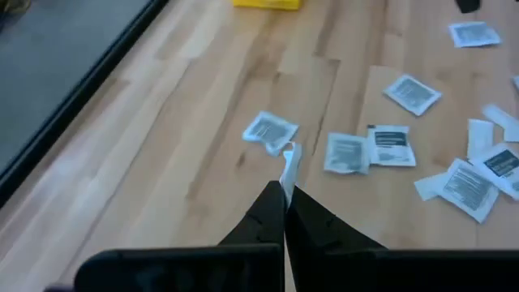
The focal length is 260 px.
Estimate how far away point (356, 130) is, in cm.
33.1
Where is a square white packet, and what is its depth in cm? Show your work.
Position in the image: (408, 92)
Edge pixels: (393, 83), (430, 105)
Apparent size = sqrt((430 - 393)^2 + (105 - 83)^2) = 43 px
Physical size: about 5.3 cm
Depth = focal length * physical size / apparent size = 260 * 5.3 / 43 = 32.0 cm
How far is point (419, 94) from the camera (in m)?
0.346
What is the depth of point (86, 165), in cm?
35.3
